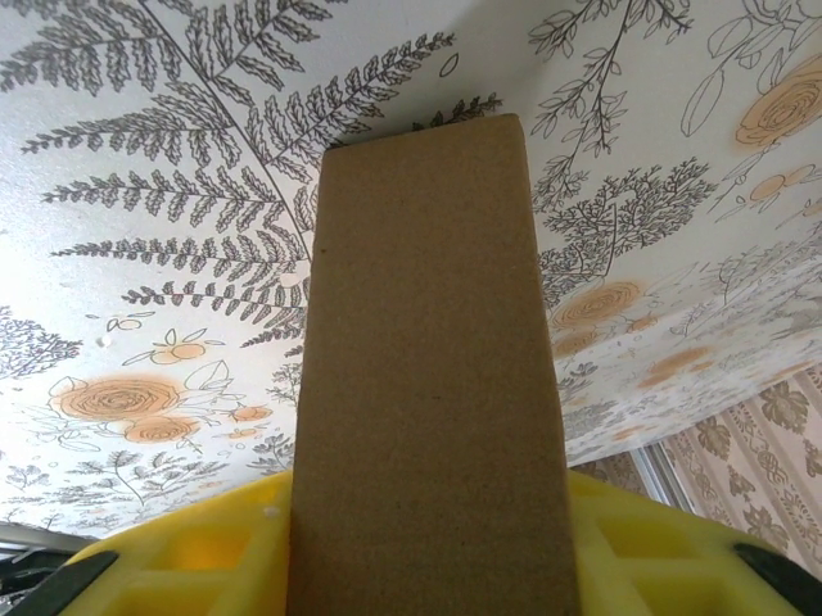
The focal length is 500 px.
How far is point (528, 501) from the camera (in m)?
0.068
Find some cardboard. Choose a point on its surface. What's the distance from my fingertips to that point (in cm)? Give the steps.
Where the fingertips would meet: pixel (424, 491), depth ~ 9.4 cm
Cardboard: pixel (429, 510), depth ~ 7.0 cm
Forward = object depth - fingertip depth = 7.0 - 9.4 = -2.4 cm
Right of the fingertips ~ 0.0 cm
Down from the fingertips ~ -0.6 cm
Distance = sqrt(forward**2 + right**2 + down**2) = sqrt((-2.4)**2 + 0.0**2 + (-0.6)**2) = 2.5 cm
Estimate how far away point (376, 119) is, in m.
0.101
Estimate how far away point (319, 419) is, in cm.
7.8
